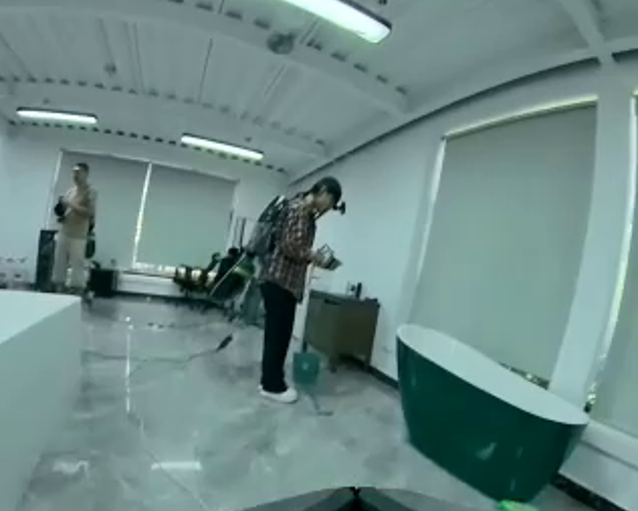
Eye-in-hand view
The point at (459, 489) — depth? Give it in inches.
44.9 inches.
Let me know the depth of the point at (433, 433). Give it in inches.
56.4 inches.
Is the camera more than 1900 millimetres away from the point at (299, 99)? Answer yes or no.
Yes.
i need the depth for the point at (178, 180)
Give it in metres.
5.208 metres.
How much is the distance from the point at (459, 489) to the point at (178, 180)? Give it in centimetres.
567.7 centimetres.
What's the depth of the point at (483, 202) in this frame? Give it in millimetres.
2492 millimetres.
